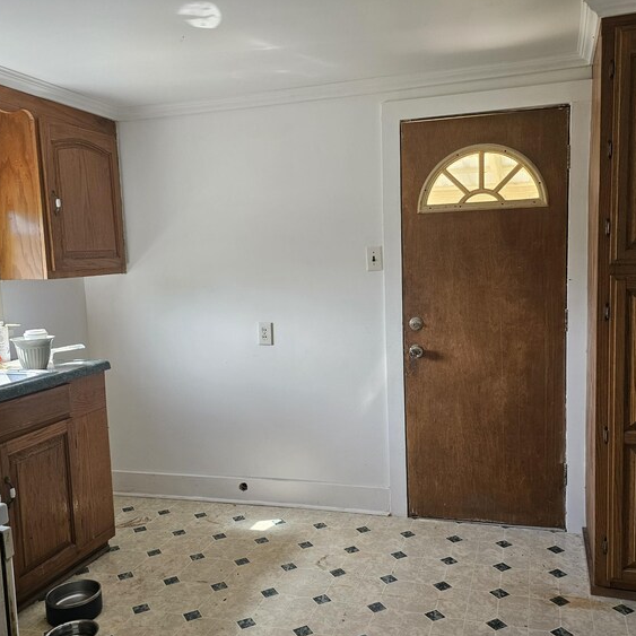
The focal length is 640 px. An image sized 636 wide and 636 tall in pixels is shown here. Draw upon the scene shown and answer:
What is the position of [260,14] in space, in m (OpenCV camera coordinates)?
(-0.20, -1.05, 2.23)

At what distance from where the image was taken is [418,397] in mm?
3228

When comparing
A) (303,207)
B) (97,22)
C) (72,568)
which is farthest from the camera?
(303,207)

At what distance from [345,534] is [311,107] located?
214 centimetres

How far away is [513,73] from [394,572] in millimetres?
2295

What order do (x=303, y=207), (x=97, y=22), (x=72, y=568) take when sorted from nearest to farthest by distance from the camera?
(x=97, y=22)
(x=72, y=568)
(x=303, y=207)

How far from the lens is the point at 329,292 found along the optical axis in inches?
132

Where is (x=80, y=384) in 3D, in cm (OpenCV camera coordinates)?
(-105, 29, 283)

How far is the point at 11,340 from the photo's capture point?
3.02 metres

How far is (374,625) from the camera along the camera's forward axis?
2336mm

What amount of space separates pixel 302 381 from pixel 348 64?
1589 mm

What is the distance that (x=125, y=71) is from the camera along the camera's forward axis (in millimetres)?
2843

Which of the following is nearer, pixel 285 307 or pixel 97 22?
pixel 97 22

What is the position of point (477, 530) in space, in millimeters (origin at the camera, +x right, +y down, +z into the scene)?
(782, 1043, 3110)

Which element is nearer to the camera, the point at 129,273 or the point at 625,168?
the point at 625,168

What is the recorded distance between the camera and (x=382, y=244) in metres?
3.22

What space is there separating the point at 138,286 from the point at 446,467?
6.49ft

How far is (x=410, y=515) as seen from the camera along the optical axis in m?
3.29

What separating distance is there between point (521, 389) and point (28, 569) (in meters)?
2.28

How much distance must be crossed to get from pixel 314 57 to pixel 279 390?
1.69 m

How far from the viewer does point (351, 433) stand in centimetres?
338

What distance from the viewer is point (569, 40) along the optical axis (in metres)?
2.63
